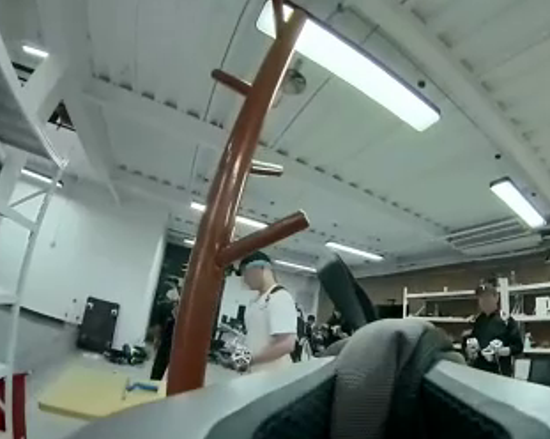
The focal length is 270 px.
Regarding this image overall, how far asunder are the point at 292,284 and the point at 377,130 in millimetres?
3601

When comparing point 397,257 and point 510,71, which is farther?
point 397,257

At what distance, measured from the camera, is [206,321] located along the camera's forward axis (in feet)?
0.715

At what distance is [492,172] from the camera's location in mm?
1993

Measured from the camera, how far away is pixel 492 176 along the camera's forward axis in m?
2.032

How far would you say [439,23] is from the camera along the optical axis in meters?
1.088

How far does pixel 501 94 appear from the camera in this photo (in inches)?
50.03

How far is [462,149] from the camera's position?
1.892 meters

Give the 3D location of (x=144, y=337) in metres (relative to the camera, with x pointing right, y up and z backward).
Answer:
(-2.350, -1.949, -4.492)

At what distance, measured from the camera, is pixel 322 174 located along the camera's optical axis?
295.3 centimetres

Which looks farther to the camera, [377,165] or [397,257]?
[397,257]

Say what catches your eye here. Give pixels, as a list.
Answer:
- grey backpack strap [393,438]

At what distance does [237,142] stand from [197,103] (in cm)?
241.6

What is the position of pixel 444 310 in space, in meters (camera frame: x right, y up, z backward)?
(2.654, -1.513, -3.532)

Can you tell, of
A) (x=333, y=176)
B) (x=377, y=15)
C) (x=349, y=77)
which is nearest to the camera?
(x=377, y=15)

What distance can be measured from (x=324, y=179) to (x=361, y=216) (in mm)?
1166

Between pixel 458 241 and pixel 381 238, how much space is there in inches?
53.88

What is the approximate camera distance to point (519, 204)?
1.734 meters
